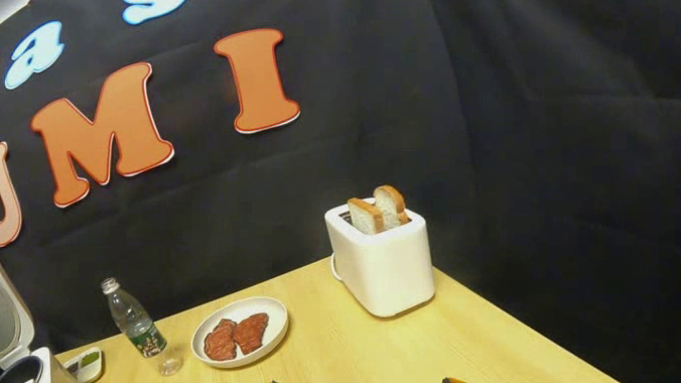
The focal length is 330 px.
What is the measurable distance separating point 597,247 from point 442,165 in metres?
0.496

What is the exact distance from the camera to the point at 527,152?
709 millimetres

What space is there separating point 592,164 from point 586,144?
0.052 meters

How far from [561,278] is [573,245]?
113 mm

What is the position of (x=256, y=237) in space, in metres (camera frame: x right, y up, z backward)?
(-0.212, -0.126, -0.790)

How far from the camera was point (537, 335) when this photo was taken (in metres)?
0.334

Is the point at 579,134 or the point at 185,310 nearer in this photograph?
the point at 579,134

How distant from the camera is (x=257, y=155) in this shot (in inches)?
30.08

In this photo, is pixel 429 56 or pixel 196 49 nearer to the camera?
pixel 196 49

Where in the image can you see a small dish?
(86, 366)

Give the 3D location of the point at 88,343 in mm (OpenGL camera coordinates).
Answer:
(-775, -459, -648)

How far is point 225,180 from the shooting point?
2.452 ft

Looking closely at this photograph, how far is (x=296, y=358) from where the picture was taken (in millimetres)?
434

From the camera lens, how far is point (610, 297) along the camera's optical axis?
525 millimetres

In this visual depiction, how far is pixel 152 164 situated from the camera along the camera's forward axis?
682 millimetres

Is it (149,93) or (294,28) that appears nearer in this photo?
(149,93)

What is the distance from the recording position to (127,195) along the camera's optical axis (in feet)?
2.196

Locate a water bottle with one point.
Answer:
(136, 334)

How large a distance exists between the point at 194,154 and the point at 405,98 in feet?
1.846
